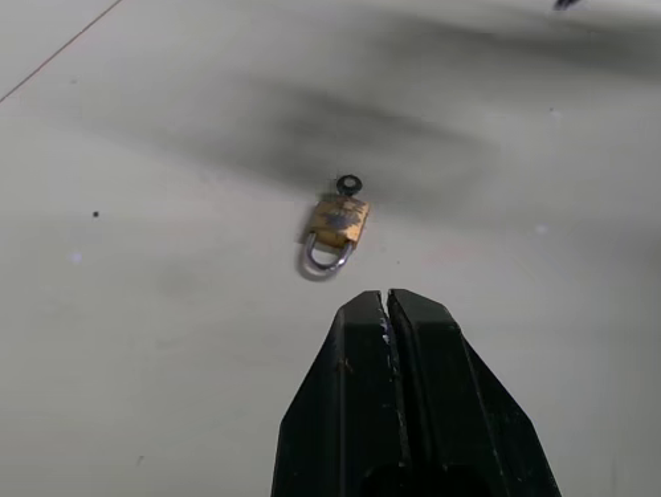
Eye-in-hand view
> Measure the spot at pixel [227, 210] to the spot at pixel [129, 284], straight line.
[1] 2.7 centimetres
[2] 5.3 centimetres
[2]
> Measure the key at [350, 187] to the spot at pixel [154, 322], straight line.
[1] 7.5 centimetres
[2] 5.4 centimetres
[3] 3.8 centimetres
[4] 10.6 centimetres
[4]
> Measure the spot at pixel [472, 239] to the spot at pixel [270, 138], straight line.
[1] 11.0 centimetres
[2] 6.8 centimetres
[1]
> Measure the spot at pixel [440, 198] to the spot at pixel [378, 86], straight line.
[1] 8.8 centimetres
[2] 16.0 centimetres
[1]
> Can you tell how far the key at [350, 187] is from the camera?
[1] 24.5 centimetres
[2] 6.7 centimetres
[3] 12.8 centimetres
[1]
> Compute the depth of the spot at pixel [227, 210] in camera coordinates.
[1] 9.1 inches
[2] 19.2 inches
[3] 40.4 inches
[1]
